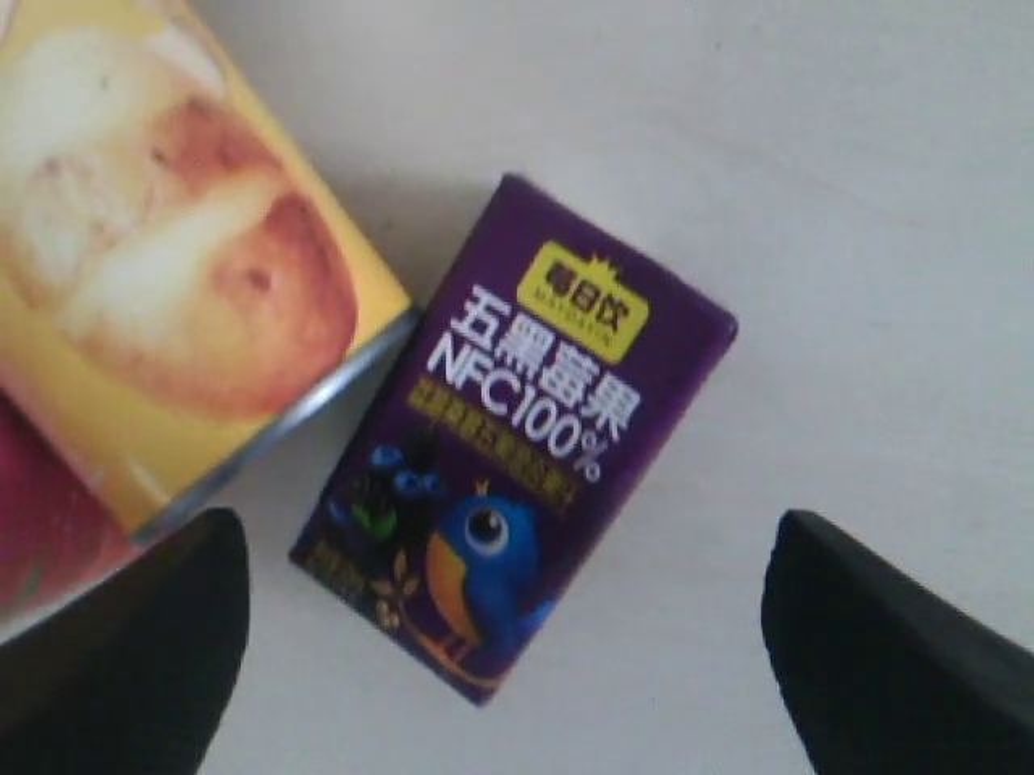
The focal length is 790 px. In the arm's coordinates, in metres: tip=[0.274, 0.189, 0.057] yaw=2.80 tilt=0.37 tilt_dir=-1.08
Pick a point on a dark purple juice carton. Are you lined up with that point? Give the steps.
Dark purple juice carton: at (519, 501)
Going straight down, the gripper lands at: (549, 512)
Error right in the image ≈ -0.006 m
Error up in the image ≈ 0.001 m
Image right, in the arm's axes = (cos(yaw), sin(yaw)) = (cos(2.80), sin(2.80)) = (-0.942, 0.335)
Image up, in the arm's axes = (-sin(yaw), cos(yaw)) = (-0.335, -0.942)
Move = error right × image right + error up × image up = -0.006 × (-0.942, 0.335) + 0.001 × (-0.335, -0.942) = (0.005, -0.003) m
Target = tip + move = (0.274, 0.189) + (0.005, -0.003) = (0.279, 0.186) m
Distance to move = √(0.005² + (-0.003)²) = 0.006 m
Lined up (within 0.02 m)? 0.006 < 0.02, so yes
